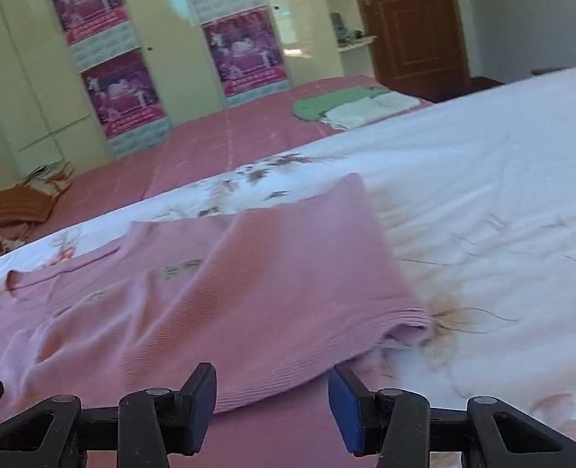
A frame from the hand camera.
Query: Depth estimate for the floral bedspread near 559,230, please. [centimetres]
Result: 24
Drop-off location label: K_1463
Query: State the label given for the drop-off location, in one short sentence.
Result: The drop-off location label is K_1463.
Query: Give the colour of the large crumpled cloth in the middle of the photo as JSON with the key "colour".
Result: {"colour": "pink"}
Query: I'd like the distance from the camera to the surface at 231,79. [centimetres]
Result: 229
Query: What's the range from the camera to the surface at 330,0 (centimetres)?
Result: 252
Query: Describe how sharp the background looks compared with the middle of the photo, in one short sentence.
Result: The background looks soft and blurry compared with the middle of the photo.
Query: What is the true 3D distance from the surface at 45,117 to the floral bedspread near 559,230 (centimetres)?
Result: 254
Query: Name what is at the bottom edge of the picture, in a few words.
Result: Black gripper fingers
